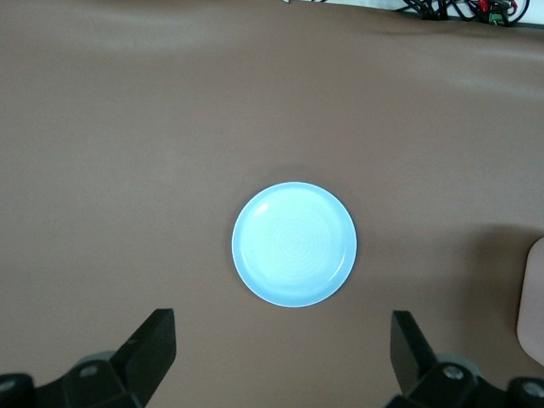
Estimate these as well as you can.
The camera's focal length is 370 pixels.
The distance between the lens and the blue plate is 56.0 centimetres.
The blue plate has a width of 18.7 centimetres.
